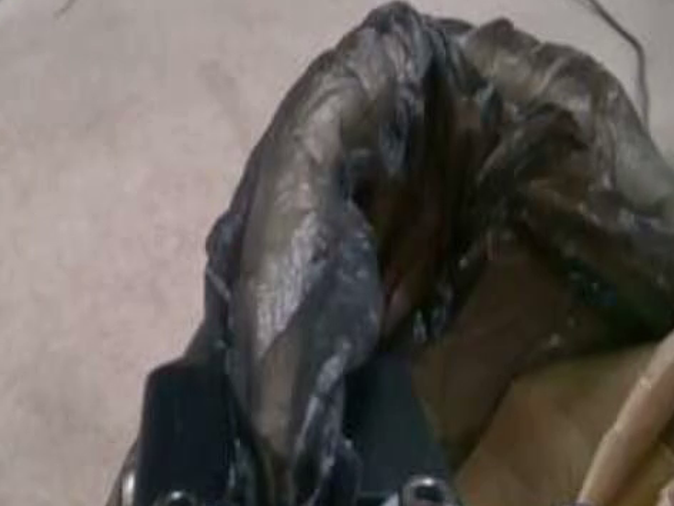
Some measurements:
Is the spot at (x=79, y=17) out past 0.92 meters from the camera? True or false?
true
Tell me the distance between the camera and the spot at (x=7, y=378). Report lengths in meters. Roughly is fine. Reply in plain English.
Roughly 0.7 meters.
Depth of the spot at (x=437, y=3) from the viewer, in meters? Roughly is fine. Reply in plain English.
I'd estimate 1.5 meters.
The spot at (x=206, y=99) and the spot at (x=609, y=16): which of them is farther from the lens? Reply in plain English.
The spot at (x=609, y=16) is more distant.
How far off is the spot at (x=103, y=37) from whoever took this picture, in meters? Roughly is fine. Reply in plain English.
Roughly 1.3 meters from the viewpoint.
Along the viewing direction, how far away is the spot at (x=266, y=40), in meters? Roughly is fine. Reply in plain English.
Its depth is about 1.3 meters.
